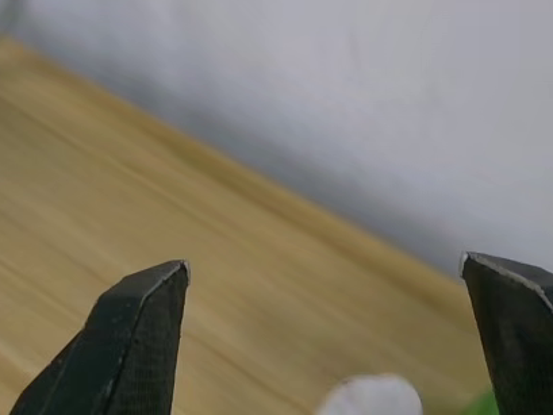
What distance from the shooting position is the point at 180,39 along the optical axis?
241 millimetres

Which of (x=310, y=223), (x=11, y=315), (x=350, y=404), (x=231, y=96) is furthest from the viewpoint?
(x=231, y=96)

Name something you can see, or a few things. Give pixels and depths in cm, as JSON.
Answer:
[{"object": "wooden desk", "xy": [12, 234], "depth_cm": 18.5}, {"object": "white wall", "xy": [391, 30], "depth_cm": 17.3}]

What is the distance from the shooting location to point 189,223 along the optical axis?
0.636 feet

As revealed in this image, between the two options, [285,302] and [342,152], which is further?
[342,152]

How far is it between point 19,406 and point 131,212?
0.136 metres

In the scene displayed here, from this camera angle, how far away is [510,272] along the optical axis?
0.085m

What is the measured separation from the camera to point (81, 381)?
64mm

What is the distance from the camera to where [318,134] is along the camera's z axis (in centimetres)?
22.8

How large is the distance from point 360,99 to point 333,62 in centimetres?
1.7

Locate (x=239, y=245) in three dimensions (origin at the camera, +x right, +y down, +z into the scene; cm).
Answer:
(-1.3, 1.4, 19.1)

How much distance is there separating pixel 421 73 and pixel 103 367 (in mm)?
146

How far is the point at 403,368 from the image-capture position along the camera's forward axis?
0.167m

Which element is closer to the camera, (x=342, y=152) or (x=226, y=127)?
(x=342, y=152)

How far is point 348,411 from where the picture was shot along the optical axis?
0.460 feet

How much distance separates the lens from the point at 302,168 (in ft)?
0.816

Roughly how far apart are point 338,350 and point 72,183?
11.5cm

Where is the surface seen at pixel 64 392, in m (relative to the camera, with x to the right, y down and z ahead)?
(-0.025, 0.022, 0.063)
